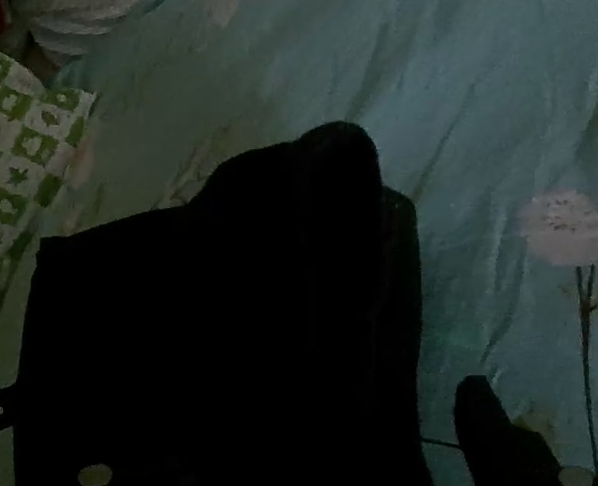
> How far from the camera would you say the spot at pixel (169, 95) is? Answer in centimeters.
About 35.5cm.
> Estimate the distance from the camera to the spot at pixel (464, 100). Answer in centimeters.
About 18.6cm.
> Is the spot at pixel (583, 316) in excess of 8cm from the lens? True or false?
True.
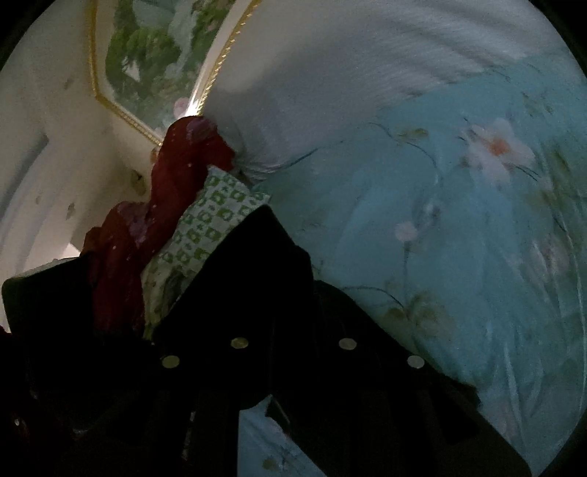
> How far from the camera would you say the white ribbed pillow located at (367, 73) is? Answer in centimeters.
About 30.8cm.
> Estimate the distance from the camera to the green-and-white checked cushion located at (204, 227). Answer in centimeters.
About 62.4cm.
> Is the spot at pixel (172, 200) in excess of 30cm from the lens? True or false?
True.
